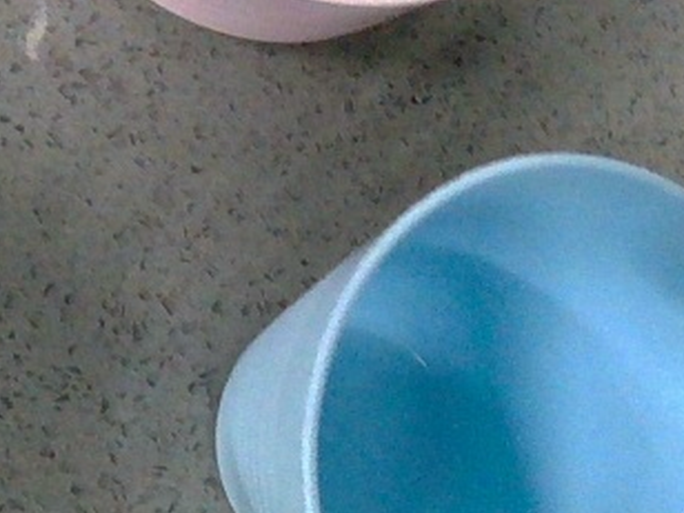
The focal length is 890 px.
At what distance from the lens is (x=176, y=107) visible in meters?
0.185

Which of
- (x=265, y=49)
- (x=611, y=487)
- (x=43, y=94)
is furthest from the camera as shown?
(x=265, y=49)

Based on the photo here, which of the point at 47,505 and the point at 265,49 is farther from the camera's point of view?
the point at 265,49

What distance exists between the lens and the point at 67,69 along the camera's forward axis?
0.177 m

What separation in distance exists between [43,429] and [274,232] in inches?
2.47

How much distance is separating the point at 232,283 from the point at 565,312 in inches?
2.64

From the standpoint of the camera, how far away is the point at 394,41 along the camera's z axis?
0.208 m

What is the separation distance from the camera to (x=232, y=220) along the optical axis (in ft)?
0.607

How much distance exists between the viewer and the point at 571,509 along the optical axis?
15.1cm

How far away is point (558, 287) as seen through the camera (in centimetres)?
14.9

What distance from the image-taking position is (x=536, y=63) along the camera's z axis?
22.2 cm

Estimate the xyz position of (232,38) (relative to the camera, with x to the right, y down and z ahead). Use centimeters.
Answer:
(-2.4, -4.7, 19.2)

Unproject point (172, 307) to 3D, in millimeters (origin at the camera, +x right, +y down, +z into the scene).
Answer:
(-34, 10, 177)

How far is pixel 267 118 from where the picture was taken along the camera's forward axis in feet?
0.631

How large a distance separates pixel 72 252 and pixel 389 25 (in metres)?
0.090

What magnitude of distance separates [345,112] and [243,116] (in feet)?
0.078

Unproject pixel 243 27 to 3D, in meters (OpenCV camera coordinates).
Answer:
(-0.020, -0.045, 0.178)

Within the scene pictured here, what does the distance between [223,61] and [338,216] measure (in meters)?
0.041

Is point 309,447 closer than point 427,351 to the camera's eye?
Yes

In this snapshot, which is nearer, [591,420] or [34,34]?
[591,420]

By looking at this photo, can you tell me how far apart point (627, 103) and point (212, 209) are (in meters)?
0.111

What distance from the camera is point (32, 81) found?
6.85 inches

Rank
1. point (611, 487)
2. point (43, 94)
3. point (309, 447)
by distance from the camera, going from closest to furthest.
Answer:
point (309, 447) < point (611, 487) < point (43, 94)
